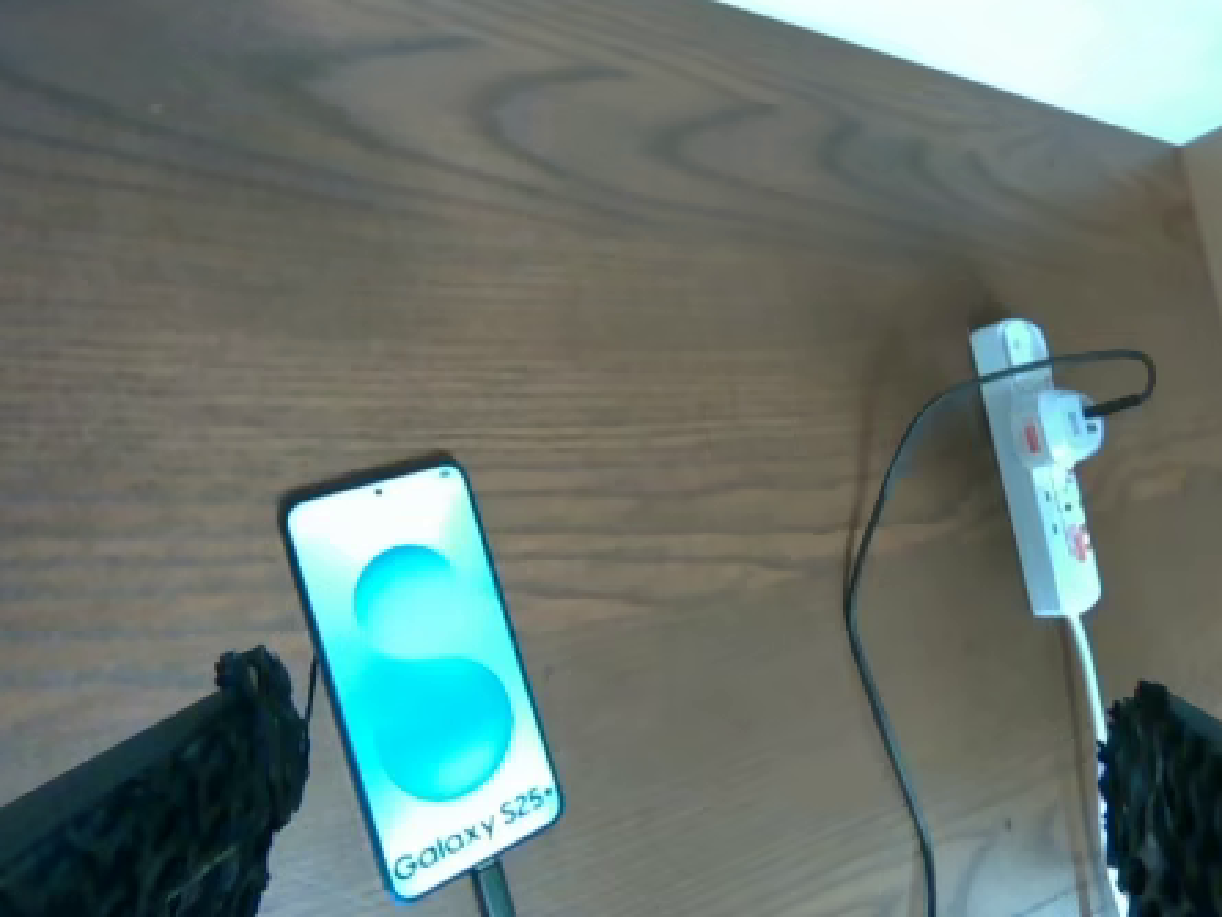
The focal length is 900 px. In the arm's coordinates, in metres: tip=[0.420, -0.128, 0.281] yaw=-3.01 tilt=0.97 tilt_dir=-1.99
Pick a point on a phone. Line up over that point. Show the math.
Phone: pixel (383, 528)
Going straight down, the gripper lands at: (212, 717)
Gap right in the picture ≈ 0.047 m
Gap up in the picture ≈ 0.072 m
Picture right, in the arm's axes = (cos(yaw), sin(yaw)) = (cos(-3.01), sin(-3.01)) = (-0.991, -0.131)
Picture up, in the arm's axes = (-sin(yaw), cos(yaw)) = (0.131, -0.991)
Move = gap right × picture right + gap up × picture up = 0.047 × (-0.991, -0.131) + 0.072 × (0.131, -0.991) = (-0.037, -0.078) m
Target = tip + move = (0.420, -0.128) + (-0.037, -0.078) = (0.383, -0.206) m
Length of the move = √((-0.037)² + (-0.078)²) = 0.086 m
Lined up already (within 0.02 m)? 0.086 ≥ 0.02, so no
